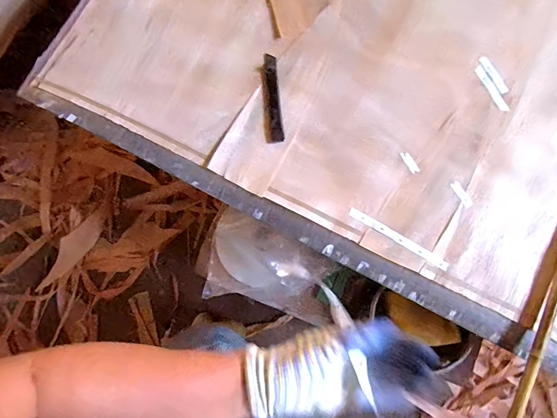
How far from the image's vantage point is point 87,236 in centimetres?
148.3

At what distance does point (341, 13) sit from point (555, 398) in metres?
1.41

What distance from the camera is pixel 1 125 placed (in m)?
1.47

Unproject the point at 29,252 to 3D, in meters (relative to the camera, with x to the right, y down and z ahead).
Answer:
(-1.017, 0.179, 1.432)

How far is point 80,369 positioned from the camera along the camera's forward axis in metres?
0.28

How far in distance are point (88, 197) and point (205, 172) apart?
1113 millimetres

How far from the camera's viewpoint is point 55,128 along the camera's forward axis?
141.3 centimetres

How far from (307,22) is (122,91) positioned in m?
0.34

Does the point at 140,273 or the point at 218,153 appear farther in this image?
the point at 140,273

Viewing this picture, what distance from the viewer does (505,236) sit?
51.4 cm

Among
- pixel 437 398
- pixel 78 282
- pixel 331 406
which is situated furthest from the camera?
pixel 78 282

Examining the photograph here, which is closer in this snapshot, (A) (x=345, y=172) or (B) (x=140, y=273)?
(A) (x=345, y=172)

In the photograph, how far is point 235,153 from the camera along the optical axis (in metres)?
0.56

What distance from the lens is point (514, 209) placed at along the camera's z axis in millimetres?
520

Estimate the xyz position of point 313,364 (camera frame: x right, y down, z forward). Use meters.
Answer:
(0.031, 0.136, 0.297)

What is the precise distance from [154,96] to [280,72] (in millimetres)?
217

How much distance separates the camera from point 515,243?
1.674 feet

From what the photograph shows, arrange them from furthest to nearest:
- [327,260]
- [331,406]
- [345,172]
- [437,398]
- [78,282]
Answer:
[78,282] > [437,398] > [327,260] > [345,172] > [331,406]

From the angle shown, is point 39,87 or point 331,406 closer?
point 331,406

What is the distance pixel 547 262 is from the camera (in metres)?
0.50

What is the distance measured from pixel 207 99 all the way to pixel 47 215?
3.827 feet

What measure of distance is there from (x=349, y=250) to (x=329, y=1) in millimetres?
432

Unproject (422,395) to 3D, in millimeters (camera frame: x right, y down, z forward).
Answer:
(511, 662, 1193)
